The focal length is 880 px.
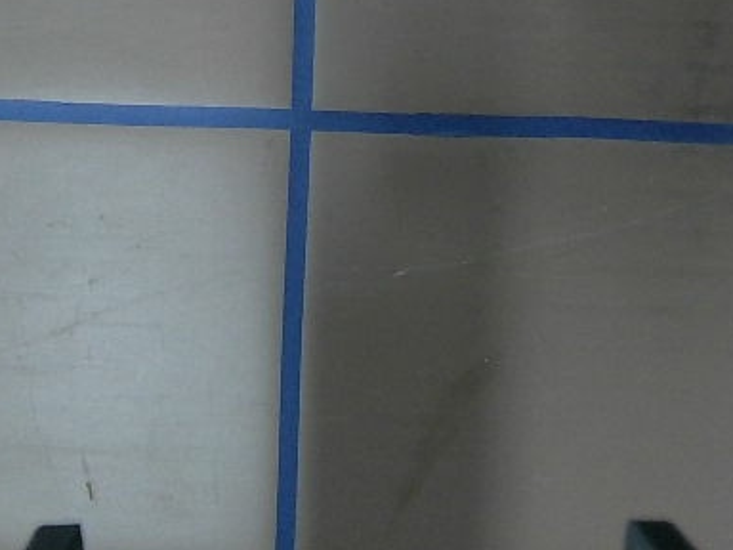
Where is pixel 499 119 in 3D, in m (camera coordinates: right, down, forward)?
(0.064, -0.076, 0.431)

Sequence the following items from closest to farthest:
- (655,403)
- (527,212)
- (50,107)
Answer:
(50,107) → (527,212) → (655,403)

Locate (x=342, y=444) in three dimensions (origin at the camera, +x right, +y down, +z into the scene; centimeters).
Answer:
(-1.3, 8.7, 46.5)

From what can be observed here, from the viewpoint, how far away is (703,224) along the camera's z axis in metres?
0.45

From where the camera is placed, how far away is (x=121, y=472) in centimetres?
46.0

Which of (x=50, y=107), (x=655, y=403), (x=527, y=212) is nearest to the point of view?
(x=50, y=107)

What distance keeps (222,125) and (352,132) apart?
0.06m

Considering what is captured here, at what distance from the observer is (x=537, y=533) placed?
484 millimetres

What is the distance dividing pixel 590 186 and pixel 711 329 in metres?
0.10

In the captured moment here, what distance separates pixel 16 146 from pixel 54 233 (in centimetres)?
4.7

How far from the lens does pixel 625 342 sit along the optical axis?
462 millimetres

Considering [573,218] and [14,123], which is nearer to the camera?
[14,123]

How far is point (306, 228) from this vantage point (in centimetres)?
43.7

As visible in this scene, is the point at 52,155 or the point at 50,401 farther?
the point at 50,401

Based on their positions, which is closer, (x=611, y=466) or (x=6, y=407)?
(x=6, y=407)

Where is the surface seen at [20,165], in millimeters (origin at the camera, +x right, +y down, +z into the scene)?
(-170, -54, 419)

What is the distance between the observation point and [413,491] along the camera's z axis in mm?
474

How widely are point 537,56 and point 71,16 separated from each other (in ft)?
0.73

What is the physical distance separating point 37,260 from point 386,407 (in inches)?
7.57

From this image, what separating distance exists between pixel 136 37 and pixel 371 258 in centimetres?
15.7

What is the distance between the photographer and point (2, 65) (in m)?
0.41

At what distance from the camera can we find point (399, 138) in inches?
16.92

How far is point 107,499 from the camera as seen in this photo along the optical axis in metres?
0.46
